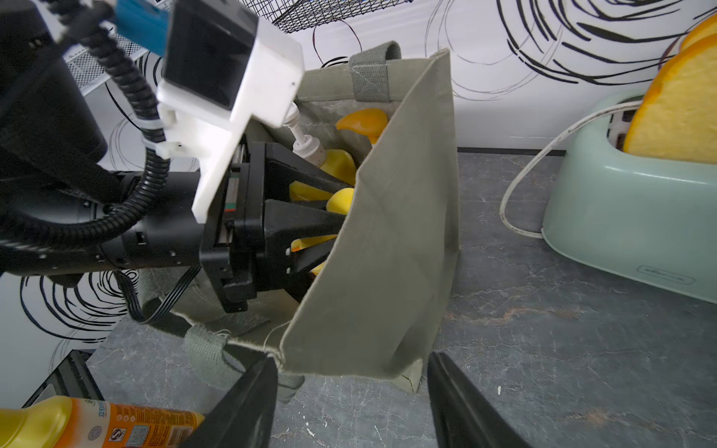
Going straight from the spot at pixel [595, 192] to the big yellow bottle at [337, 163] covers 268 mm.
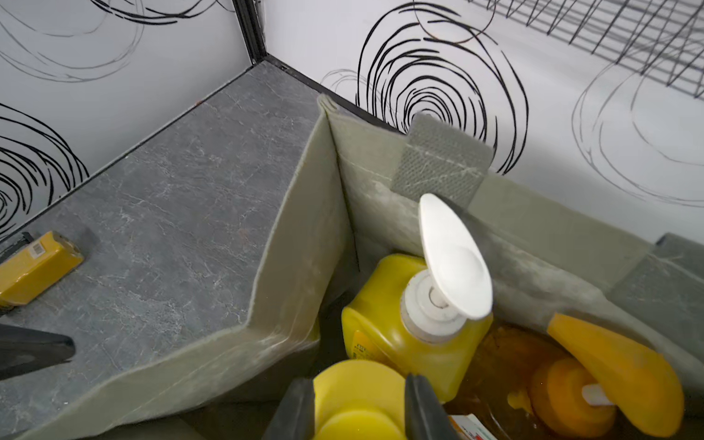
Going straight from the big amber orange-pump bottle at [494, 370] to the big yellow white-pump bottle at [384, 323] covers 81 mm.
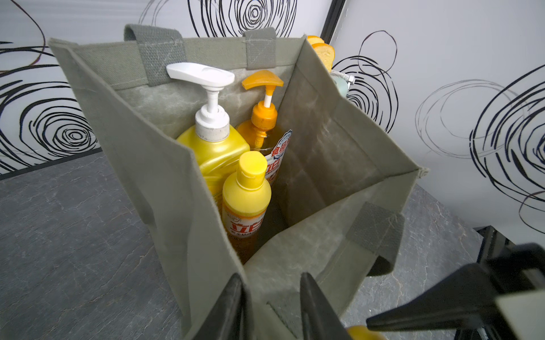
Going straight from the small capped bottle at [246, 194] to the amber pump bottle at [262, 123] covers 109 mm.
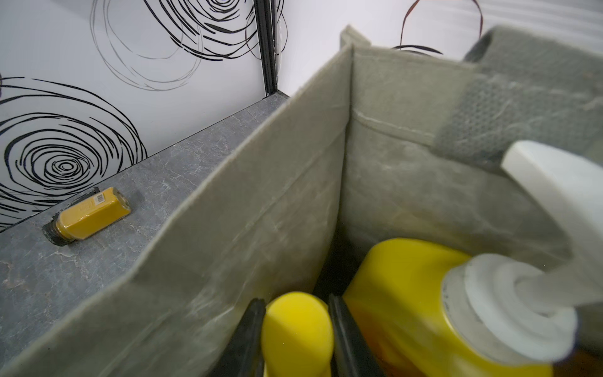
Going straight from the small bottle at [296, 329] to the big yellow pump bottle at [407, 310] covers 67 mm.
